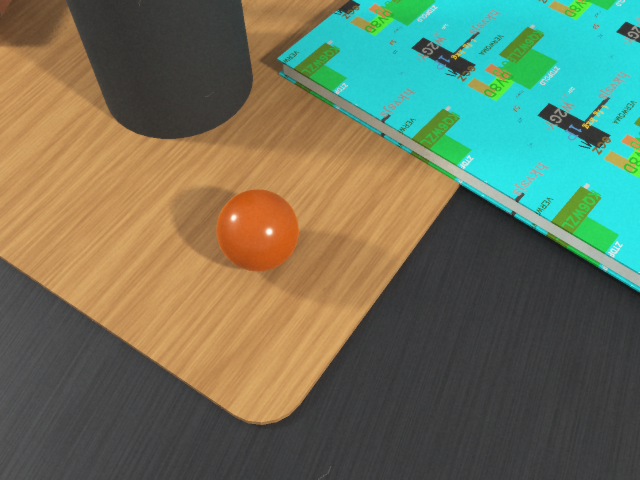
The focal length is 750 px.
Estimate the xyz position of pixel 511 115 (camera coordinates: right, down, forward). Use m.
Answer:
(0.080, -0.052, 0.316)

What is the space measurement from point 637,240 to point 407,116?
104 millimetres

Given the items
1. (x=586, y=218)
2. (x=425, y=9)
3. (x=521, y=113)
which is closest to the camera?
(x=586, y=218)

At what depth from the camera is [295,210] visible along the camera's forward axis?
1.001ft

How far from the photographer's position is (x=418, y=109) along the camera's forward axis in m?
0.320

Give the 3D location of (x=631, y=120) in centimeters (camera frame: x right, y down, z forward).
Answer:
(12.9, -4.9, 31.1)

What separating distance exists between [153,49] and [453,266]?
0.142 meters

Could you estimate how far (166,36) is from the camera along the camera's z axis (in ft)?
0.931

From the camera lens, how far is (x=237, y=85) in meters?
0.327

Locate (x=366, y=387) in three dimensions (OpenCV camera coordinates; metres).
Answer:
(0.016, 0.052, 0.264)

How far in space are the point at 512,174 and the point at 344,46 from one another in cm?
10.1

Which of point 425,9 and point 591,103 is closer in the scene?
point 591,103

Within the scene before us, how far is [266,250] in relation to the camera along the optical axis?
0.269m

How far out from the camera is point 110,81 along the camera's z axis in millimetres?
310

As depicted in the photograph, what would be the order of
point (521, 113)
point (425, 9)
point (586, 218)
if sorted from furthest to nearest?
point (425, 9) > point (521, 113) > point (586, 218)

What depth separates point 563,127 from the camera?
0.311 m

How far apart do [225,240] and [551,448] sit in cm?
13.2

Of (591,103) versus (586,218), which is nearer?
(586,218)

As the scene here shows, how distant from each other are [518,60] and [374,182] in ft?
0.291

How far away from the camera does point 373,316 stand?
0.280m

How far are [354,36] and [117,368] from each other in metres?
0.182

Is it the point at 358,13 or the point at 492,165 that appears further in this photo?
the point at 358,13

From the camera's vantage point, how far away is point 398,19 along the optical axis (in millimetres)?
352
